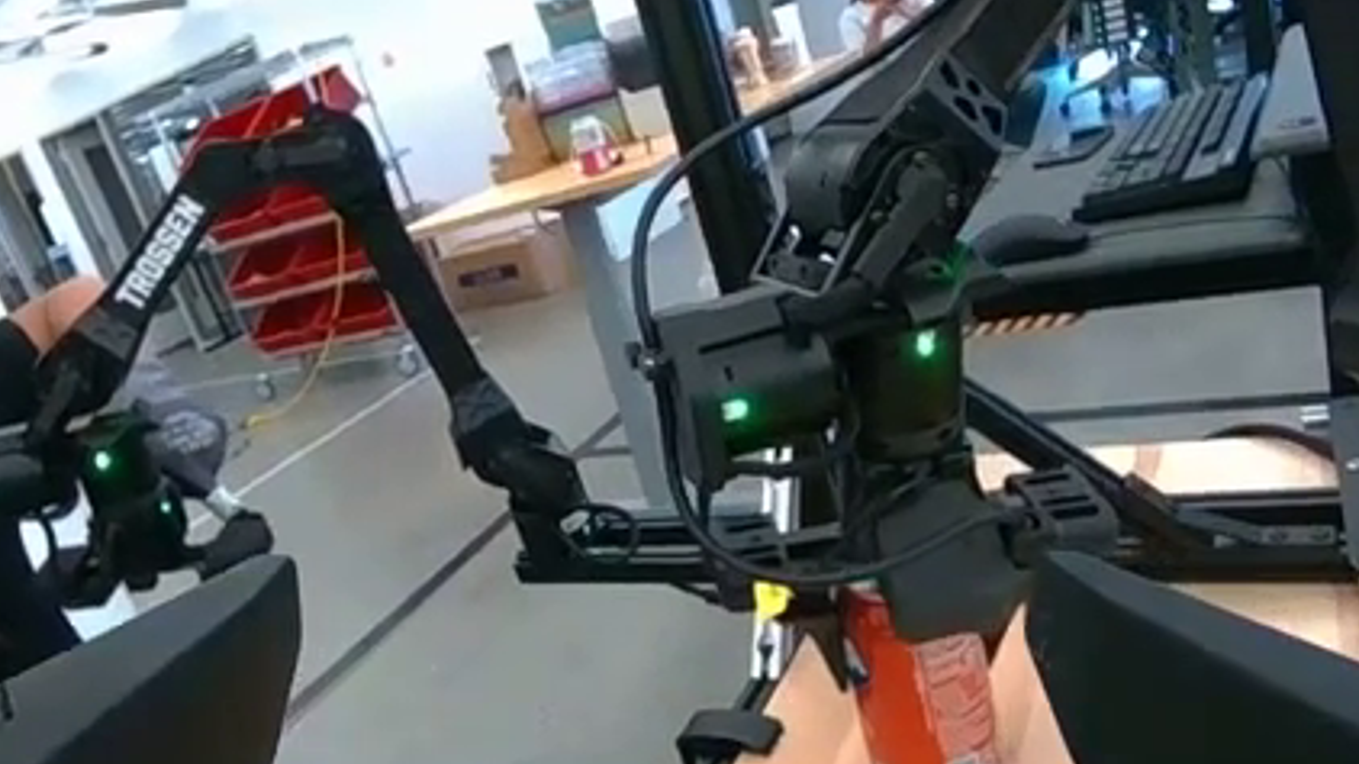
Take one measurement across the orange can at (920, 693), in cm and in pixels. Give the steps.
Actual span ≈ 6.5 cm
Endpoints: (857, 704), (991, 682)
Apparent span = √((991 - 857)² + (704 - 682)²) = 136 px
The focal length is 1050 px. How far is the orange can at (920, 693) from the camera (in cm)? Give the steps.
Depth = focal length · actual span / apparent span = 1050 · 6.5 / 136 = 50.2 cm
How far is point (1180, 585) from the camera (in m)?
0.613
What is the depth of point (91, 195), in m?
5.019
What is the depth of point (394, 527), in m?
3.495
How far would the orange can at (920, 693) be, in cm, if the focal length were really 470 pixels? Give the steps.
Depth = focal length · actual span / apparent span = 470 · 6.5 / 136 = 22.5 cm
